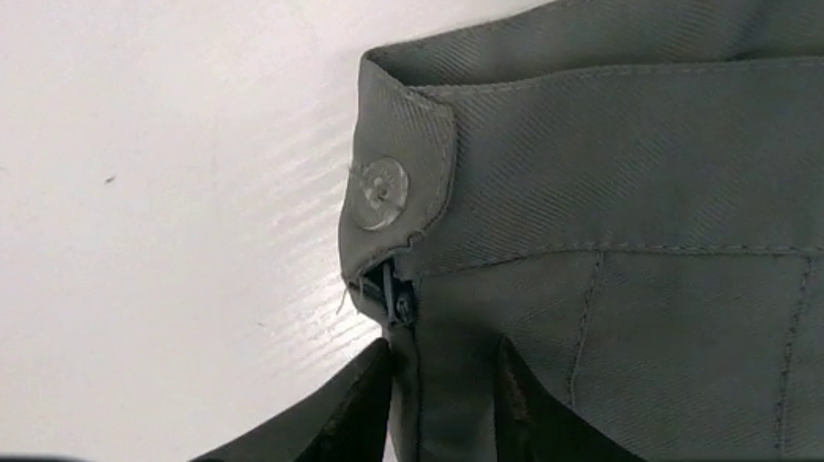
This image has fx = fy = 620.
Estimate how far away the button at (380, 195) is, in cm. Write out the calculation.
True span ≈ 1.5 cm
Opposite edges: (380, 160), (380, 229)
Apparent span = 229 − 160 = 69 px
Depth = focal length × true span / apparent span = 620 × 1.5 / 69 = 13.5 cm
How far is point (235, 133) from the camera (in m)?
0.16
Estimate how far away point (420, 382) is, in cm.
14.6
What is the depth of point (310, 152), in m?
0.15
